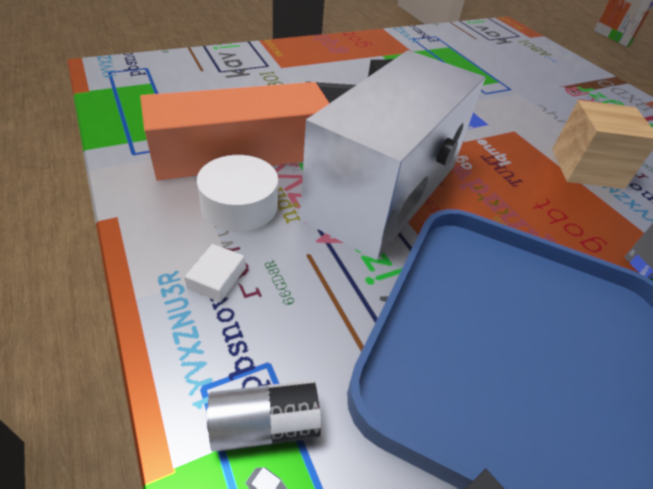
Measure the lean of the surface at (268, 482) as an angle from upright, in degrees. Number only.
90

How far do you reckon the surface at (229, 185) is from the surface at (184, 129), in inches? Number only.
2

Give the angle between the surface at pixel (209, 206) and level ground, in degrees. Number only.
90

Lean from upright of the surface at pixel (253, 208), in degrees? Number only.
0

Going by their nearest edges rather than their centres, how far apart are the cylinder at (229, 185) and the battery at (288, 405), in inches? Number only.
5

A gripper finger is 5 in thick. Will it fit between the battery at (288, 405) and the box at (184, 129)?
Yes

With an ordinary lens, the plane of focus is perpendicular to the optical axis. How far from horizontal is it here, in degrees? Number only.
44

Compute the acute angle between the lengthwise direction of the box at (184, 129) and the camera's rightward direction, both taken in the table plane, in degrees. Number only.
19

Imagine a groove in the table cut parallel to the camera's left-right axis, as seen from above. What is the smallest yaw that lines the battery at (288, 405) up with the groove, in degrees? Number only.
9

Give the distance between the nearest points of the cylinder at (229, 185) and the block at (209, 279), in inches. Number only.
1

